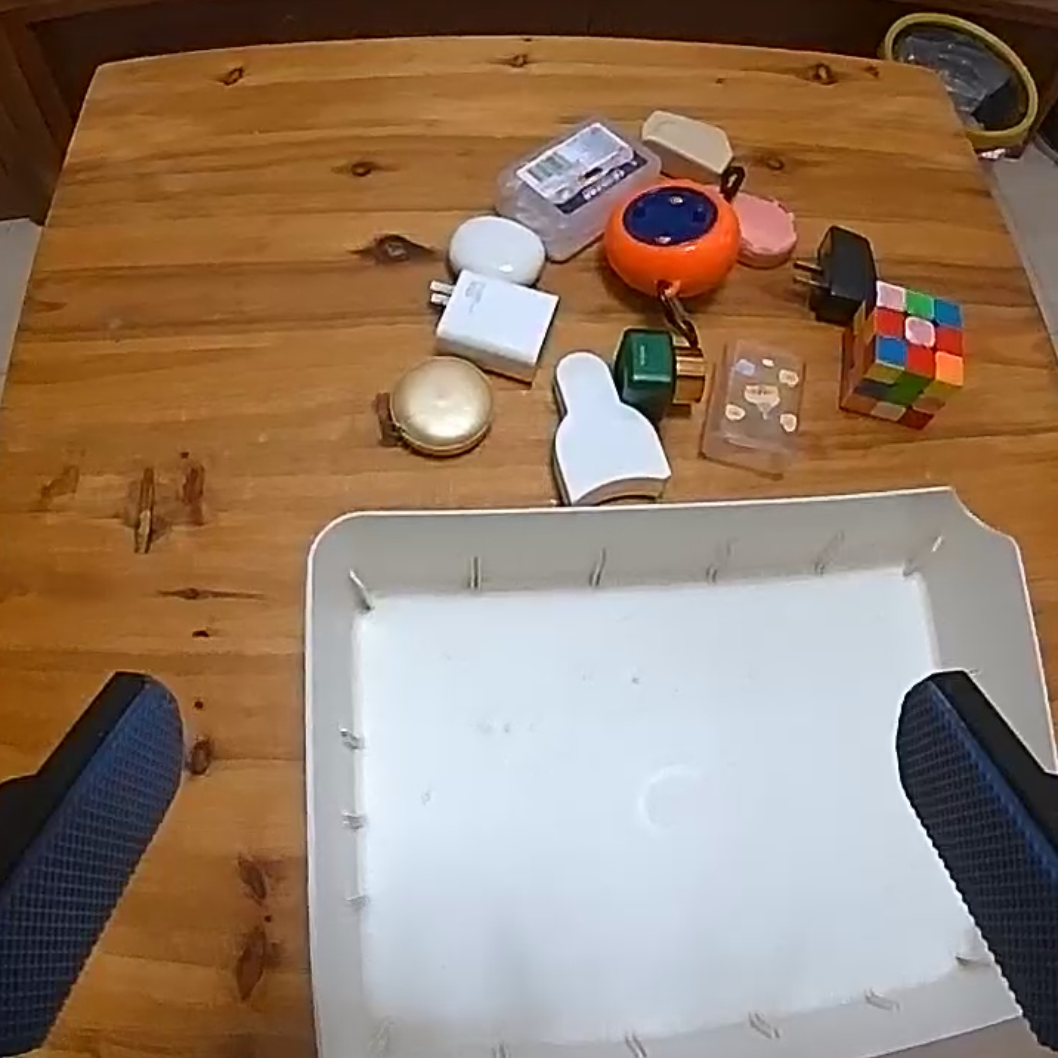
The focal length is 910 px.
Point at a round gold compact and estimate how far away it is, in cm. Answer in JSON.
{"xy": [438, 405], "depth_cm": 46.2}
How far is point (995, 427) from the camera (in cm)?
50.1
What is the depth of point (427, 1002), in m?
0.347
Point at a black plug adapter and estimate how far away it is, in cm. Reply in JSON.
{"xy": [844, 277], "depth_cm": 51.1}
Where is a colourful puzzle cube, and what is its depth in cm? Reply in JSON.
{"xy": [903, 353], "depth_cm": 45.4}
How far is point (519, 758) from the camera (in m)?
0.401
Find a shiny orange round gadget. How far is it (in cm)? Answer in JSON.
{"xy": [674, 240], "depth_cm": 48.3}
